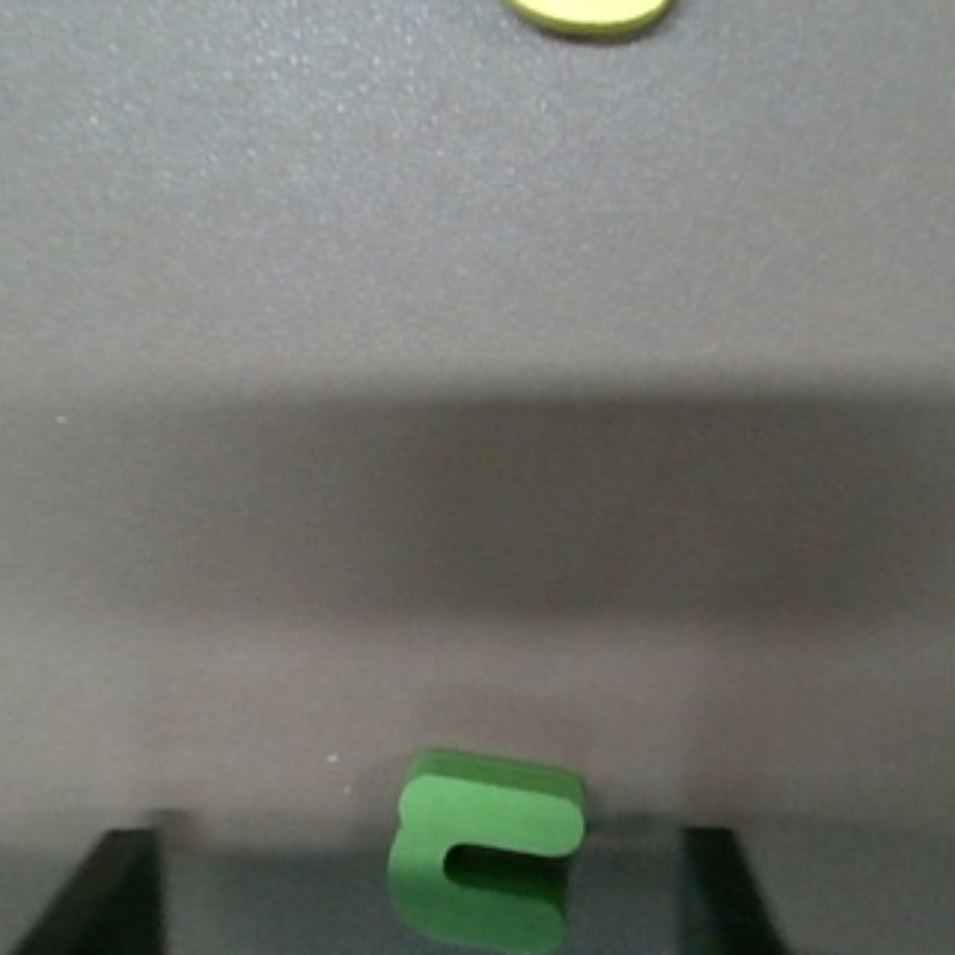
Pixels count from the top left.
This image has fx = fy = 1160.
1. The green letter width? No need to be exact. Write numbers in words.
twenty-five millimetres
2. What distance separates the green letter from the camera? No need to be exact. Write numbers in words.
one hundred fifty-six millimetres
